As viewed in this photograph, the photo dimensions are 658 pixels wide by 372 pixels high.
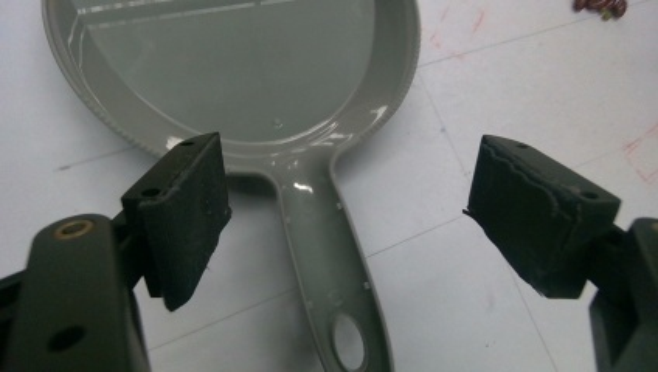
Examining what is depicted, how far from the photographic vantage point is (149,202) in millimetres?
69

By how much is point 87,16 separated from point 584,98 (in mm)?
298

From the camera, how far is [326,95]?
0.628 ft

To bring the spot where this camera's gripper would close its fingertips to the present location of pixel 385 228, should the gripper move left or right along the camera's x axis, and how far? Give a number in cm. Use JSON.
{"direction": "right", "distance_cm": 2.5}

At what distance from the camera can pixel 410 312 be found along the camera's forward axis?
0.171m

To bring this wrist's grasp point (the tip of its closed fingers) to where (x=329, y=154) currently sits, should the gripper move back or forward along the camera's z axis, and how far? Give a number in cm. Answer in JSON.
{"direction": "forward", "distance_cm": 6.8}

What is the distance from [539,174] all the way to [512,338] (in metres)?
0.135

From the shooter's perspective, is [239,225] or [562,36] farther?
[562,36]

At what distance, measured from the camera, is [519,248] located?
0.085 metres

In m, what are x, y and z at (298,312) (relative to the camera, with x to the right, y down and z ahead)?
(-0.015, 0.061, 0.162)

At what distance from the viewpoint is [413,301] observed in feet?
0.565

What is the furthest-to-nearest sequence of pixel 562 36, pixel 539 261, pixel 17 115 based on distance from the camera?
pixel 562 36 → pixel 17 115 → pixel 539 261

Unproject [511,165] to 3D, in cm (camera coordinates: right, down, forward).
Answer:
(4.7, -0.5, 8.6)

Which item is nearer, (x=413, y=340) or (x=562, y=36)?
(x=413, y=340)

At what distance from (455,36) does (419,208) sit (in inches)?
4.59

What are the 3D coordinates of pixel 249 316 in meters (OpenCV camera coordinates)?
(-0.037, 0.061, 0.157)

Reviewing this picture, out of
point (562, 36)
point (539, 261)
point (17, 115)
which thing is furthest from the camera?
point (562, 36)

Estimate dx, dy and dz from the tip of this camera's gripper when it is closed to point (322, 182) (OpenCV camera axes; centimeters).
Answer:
(-0.8, 0.3, 5.9)

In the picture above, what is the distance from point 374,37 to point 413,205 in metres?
0.104

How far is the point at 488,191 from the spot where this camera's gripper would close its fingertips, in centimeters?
4.3

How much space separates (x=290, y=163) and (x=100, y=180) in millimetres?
93

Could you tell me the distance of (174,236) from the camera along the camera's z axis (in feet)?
0.240

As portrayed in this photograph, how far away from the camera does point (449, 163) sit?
19.5 centimetres

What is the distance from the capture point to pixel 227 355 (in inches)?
6.00

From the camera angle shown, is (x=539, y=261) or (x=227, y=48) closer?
(x=539, y=261)

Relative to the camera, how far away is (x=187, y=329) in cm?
15.1

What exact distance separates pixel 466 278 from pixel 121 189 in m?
0.181
